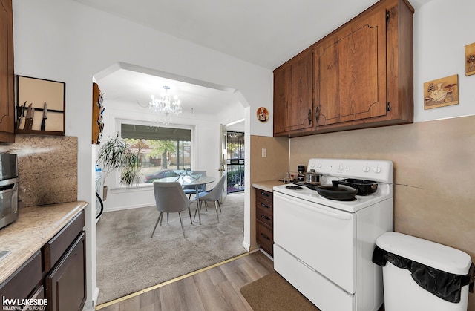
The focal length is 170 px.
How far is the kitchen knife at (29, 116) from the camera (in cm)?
114.0
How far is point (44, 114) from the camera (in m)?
1.191
